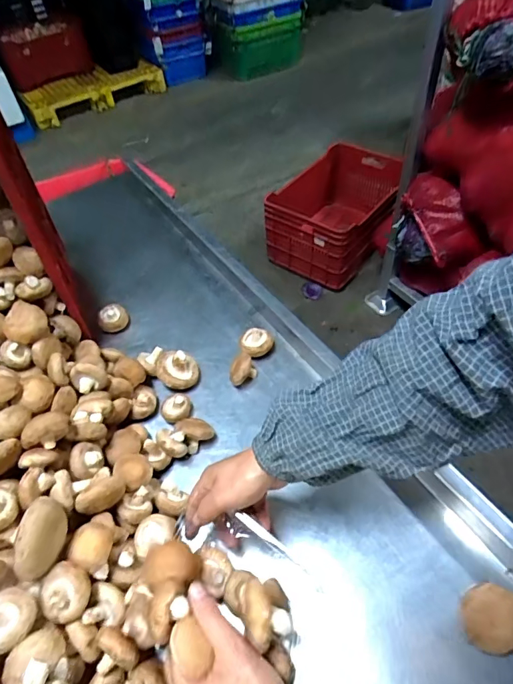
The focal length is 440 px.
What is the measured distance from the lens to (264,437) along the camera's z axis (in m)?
0.438

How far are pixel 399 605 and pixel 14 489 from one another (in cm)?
43.4

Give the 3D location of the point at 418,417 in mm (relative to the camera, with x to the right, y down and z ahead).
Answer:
(135, 63, 369)

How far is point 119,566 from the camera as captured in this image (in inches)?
18.95

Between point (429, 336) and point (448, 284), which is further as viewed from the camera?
point (448, 284)

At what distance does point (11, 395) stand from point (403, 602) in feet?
1.667

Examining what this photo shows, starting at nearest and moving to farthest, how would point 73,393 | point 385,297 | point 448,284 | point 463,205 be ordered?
point 73,393, point 463,205, point 448,284, point 385,297

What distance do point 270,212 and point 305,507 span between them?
150.0 centimetres

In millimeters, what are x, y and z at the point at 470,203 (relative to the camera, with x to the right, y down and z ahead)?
(603, -390, 1248)

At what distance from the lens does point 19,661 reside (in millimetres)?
380

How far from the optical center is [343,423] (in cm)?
40.3

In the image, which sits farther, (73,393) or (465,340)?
(73,393)

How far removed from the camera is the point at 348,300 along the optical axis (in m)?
1.932

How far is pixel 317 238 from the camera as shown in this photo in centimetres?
175.3

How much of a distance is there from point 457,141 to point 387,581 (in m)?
1.199

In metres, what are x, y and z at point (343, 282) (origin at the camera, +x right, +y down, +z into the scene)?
(0.369, -0.253, 1.874)

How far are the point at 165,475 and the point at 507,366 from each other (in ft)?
1.452

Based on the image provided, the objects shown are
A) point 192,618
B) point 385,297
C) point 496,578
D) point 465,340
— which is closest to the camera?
point 465,340

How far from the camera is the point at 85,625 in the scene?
42.2 centimetres

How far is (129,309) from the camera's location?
808 millimetres

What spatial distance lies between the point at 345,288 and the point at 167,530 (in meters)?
1.567

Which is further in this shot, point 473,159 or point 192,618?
point 473,159

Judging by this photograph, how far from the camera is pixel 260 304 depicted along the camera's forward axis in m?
0.763
